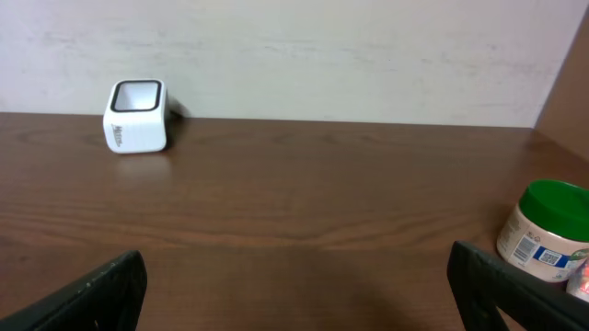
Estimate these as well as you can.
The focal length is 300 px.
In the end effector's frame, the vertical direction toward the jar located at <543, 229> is down.
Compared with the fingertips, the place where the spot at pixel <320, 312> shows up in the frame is lower.
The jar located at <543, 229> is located 28.7 centimeters from the end effector's fingertips.
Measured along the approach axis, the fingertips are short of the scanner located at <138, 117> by 36.4 centimeters.
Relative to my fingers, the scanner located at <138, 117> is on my left.
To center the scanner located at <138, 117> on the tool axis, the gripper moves 23.4 centimeters to the left and 5.0 centimeters down.
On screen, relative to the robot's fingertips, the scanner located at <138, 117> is higher.
